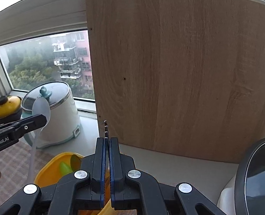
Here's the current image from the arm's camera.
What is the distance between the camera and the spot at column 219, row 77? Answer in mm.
311mm.
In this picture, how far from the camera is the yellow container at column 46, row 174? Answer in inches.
10.3in.
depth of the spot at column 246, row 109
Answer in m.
0.320m.
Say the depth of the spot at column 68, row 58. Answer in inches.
21.2in.
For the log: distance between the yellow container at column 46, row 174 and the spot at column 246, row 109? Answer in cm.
45.3cm.
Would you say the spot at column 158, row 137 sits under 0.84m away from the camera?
Yes.
